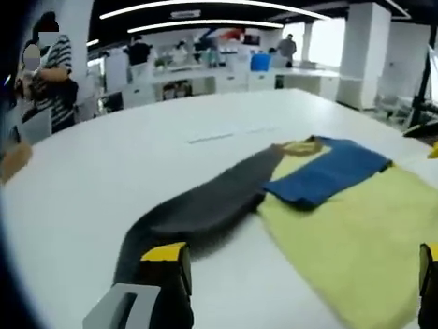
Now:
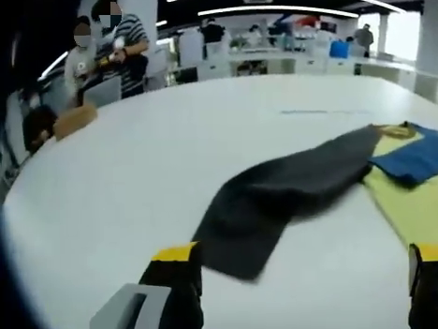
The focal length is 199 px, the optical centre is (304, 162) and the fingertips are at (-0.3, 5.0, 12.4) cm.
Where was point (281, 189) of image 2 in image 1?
[172, 232]
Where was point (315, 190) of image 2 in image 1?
[201, 229]
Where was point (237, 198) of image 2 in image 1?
[142, 239]
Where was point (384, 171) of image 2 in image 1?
[278, 197]
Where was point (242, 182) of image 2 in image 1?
[146, 223]
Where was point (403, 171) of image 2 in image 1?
[299, 195]
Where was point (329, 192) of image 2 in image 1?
[215, 229]
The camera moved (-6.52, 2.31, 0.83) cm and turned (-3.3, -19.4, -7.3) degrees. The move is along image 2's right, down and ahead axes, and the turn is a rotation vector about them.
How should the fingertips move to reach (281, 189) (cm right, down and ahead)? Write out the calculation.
In image 1: (172, 232)
Lens distortion: too large to triangulate
Estimated depth ~ 22.4 cm
Right of the camera = (x - centre x) * depth / focal length = (281 - 304) * 22.4 / 199 = -2.6 cm
Down from the camera = (y - centre y) * depth / focal length = (189 - 162) * 22.4 / 199 = 3.0 cm
From the fingertips = (right, down, depth) - fingertips = (-2.6, 3.0, 22.4) - (-0.3, 5.0, 12.4) = (-2.3, -2.0, 10.0) cm
Between the fingers? no
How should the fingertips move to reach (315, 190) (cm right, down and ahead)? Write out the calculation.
In image 1: (201, 229)
Lens distortion: too large to triangulate
Estimated depth ~ 24.2 cm
Right of the camera = (x - centre x) * depth / focal length = (315 - 304) * 24.2 / 199 = 1.3 cm
Down from the camera = (y - centre y) * depth / focal length = (190 - 162) * 24.2 / 199 = 3.4 cm
From the fingertips = (right, down, depth) - fingertips = (1.3, 3.4, 24.2) - (-0.3, 5.0, 12.4) = (1.6, -1.6, 11.8) cm
Between the fingers? no
